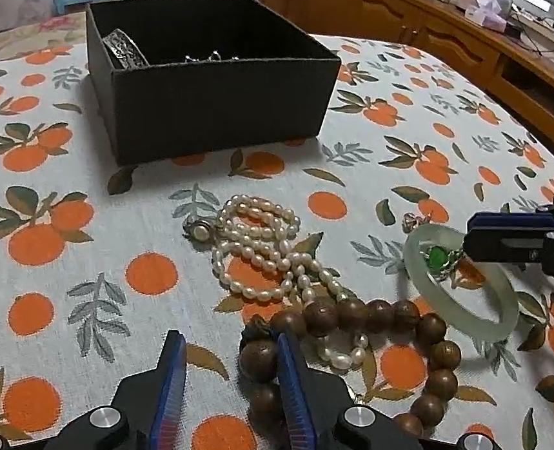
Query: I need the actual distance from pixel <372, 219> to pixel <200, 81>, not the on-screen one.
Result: Just about 4.5 inches.
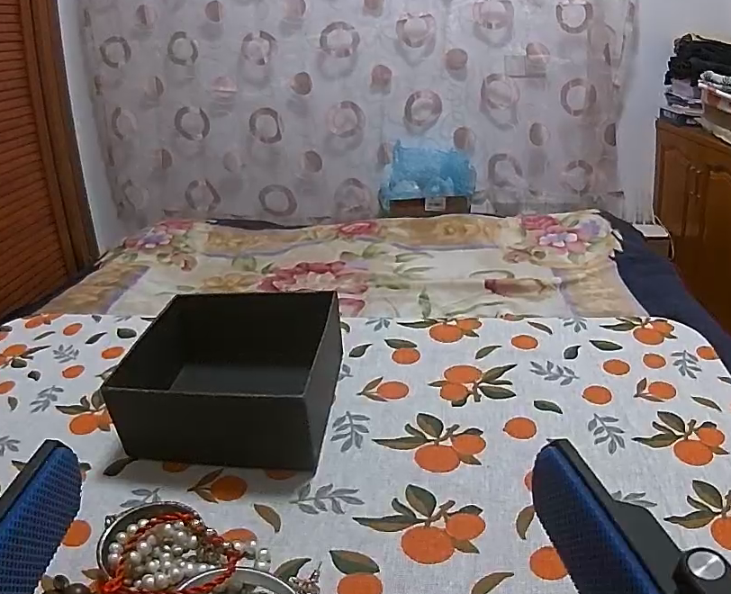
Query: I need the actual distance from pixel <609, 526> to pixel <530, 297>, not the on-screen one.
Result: Just about 42.9 inches.
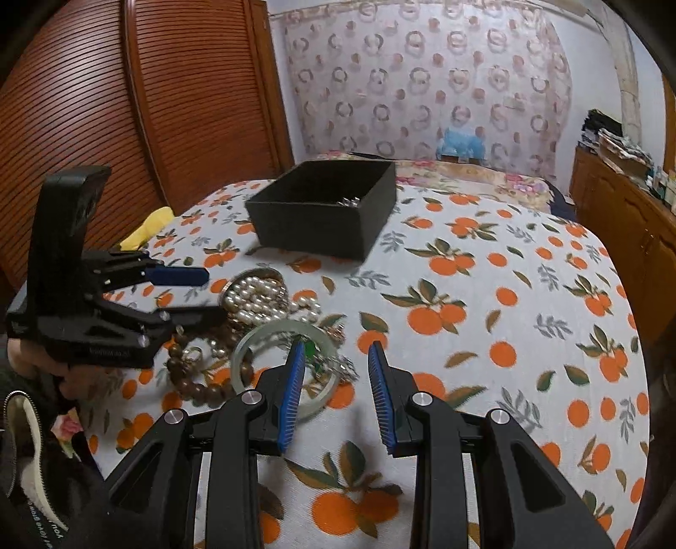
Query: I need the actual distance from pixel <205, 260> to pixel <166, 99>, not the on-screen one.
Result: Just about 35.5 inches.
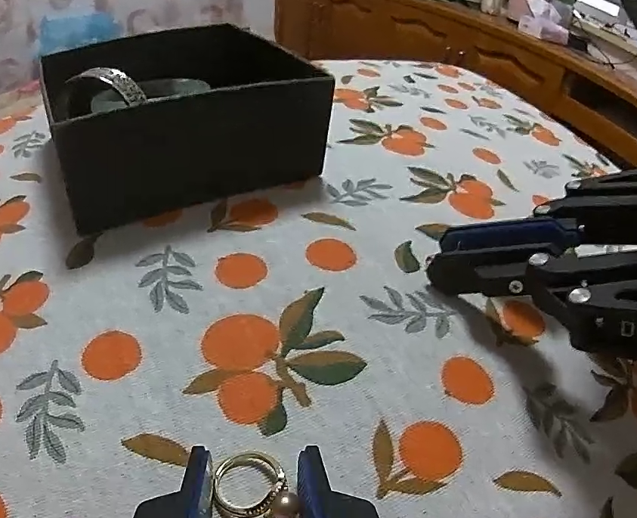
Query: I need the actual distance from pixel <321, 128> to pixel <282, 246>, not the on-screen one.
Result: Just about 2.6 inches.
